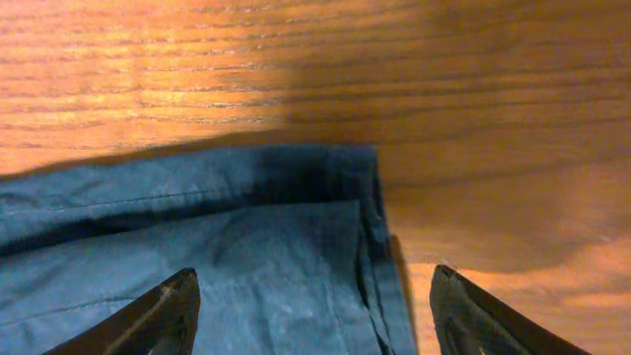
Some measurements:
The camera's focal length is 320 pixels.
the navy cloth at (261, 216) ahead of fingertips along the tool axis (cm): 3.6
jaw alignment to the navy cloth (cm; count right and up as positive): -2.0, 0.4
